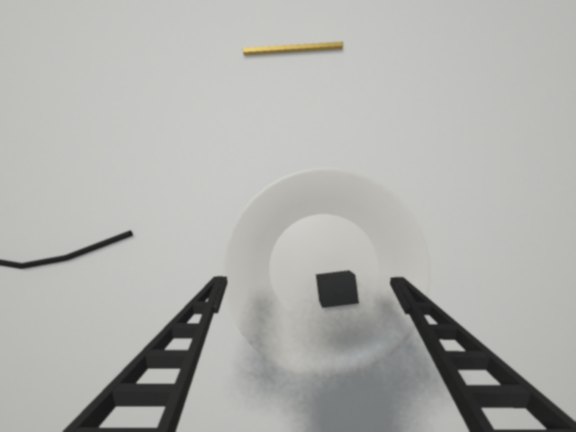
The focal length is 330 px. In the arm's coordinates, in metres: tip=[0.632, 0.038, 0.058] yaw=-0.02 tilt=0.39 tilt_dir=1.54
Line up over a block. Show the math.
Block: at (337, 289)
Spot straight below the gripper: (300, 260)
Gap right in the picture ≈ 0.024 m
Gap up in the picture ≈ -0.017 m
Picture right, in the arm's axes = (cos(yaw), sin(yaw)) = (cos(-0.02), sin(-0.02)) = (1.000, -0.020)
Picture up, in the arm's axes = (-sin(yaw), cos(yaw)) = (0.020, 1.000)
Move = gap right × picture right + gap up × picture up = 0.024 × (1.000, -0.020) + (-0.017) × (0.020, 1.000) = (0.024, -0.017) m
Goal = tip + move = (0.632, 0.038) + (0.024, -0.017) = (0.656, 0.021) m
Length of the move = √(0.024² + (-0.017)²) = 0.029 m
Lined up to begin with (within 0.02 m)? 0.029 ≥ 0.02, so no
